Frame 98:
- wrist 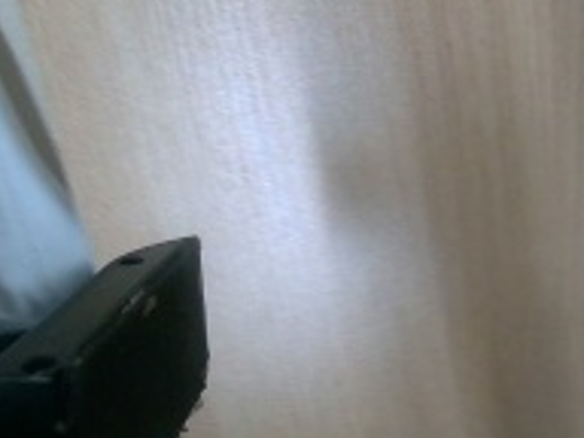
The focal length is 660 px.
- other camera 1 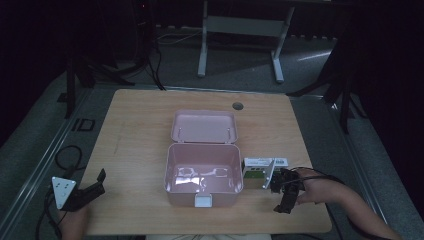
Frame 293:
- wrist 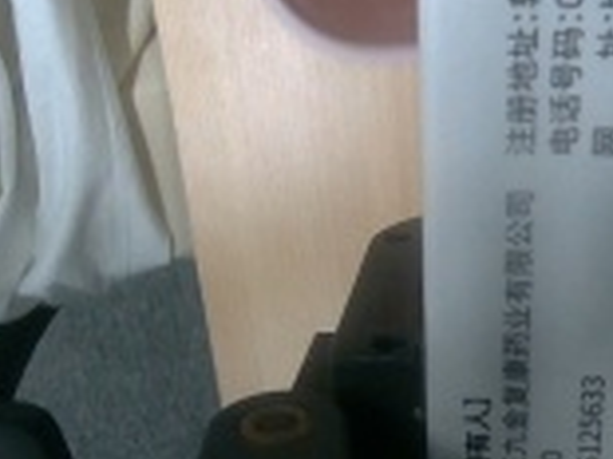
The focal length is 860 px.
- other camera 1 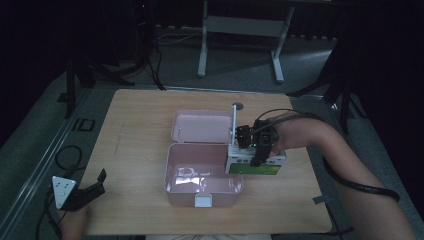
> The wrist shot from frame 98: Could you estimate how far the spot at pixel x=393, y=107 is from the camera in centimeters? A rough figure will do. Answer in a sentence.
The z-distance from the camera to the spot at pixel x=393, y=107 is 14 cm.
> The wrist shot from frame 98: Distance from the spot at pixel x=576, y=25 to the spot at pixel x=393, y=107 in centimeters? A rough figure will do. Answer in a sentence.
In the real scene, the spot at pixel x=393, y=107 and the spot at pixel x=576, y=25 are separated by 4 cm, point to point.
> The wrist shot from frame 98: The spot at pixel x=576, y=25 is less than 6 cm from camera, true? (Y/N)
N.
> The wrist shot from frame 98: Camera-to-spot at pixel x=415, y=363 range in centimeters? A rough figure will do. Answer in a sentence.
Looking through the camera, the spot at pixel x=415, y=363 is about 15 cm away.
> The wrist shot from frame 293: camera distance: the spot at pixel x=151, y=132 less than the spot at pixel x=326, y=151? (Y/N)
N.
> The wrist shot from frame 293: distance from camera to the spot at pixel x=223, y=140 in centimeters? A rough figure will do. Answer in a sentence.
The camera's distance to the spot at pixel x=223, y=140 comes out to 33 cm.
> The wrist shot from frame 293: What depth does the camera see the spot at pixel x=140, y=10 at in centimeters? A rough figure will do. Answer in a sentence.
From the lens, the spot at pixel x=140, y=10 is about 35 cm away.
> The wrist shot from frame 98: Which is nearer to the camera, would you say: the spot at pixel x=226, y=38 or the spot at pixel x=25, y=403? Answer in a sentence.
Between the spot at pixel x=226, y=38 and the spot at pixel x=25, y=403, the one that comes first in depth is the spot at pixel x=25, y=403.
